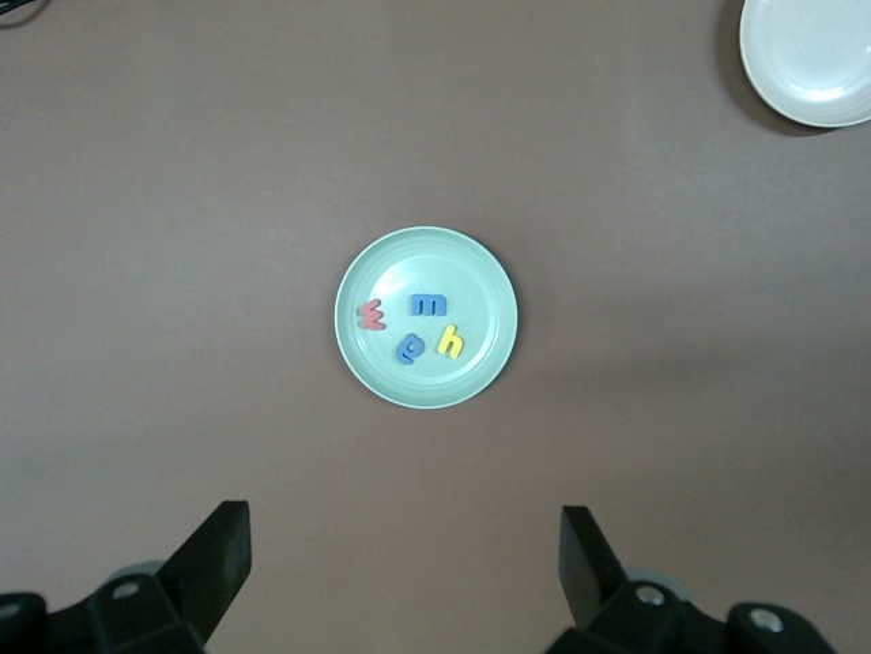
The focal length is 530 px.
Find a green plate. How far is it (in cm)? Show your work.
Location: (425, 318)
Endpoints: (334, 318), (517, 318)
Size in pixels = 517 - 334 = 183 px
Physical size ≈ 20.2 cm
Depth = focal length × physical size / size in pixels = 530 × 20.2 / 183 = 58.5 cm
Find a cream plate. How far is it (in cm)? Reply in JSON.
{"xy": [814, 53], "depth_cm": 54.9}
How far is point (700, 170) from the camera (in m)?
0.57
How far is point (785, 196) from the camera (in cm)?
57.4
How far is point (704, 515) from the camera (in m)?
0.62
